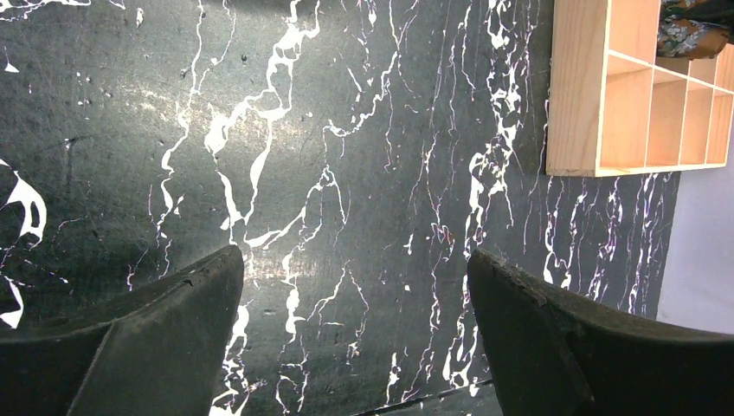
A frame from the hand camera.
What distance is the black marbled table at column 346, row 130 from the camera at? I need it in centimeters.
about 24.8 cm
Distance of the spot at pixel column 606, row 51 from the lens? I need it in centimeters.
about 33.3 cm
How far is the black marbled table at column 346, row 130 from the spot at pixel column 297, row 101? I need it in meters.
about 0.039 m
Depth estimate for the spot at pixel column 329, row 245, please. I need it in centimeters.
about 25.0 cm
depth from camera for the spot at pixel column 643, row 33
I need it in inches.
about 15.6 in
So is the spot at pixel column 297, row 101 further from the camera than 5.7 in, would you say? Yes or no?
yes
